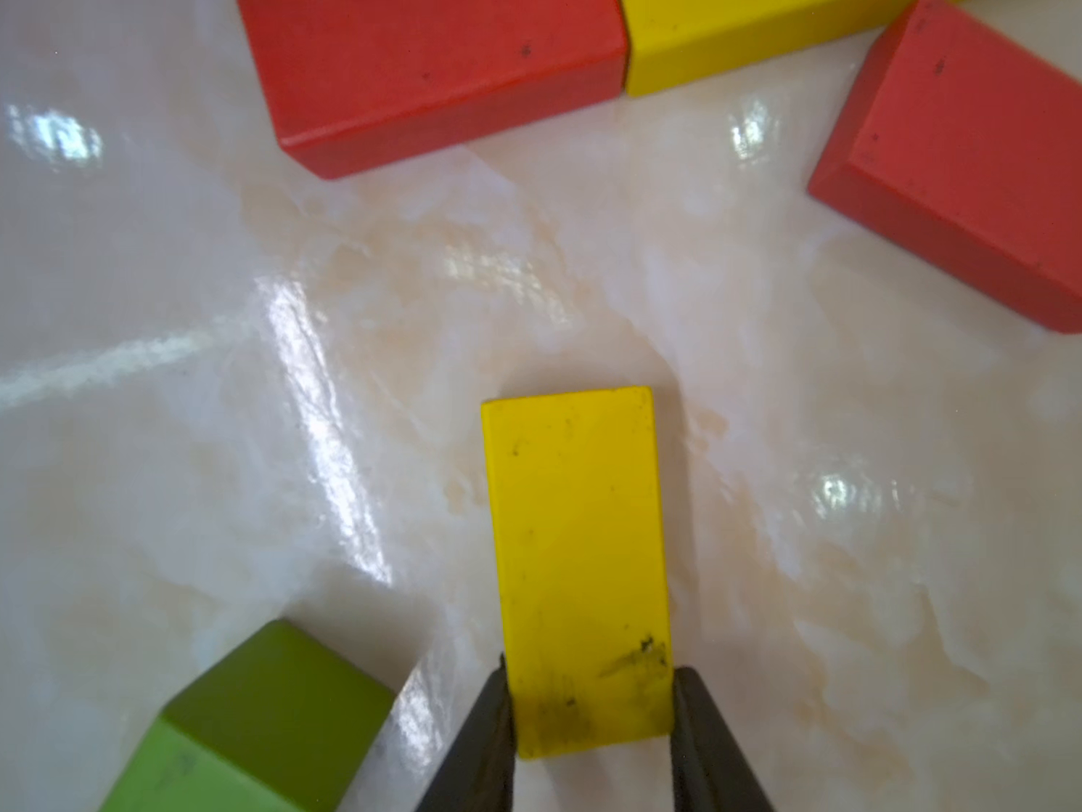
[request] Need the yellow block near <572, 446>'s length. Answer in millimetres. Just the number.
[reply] 58
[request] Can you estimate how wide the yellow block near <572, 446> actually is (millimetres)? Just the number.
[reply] 29
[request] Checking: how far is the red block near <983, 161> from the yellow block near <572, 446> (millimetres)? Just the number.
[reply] 86
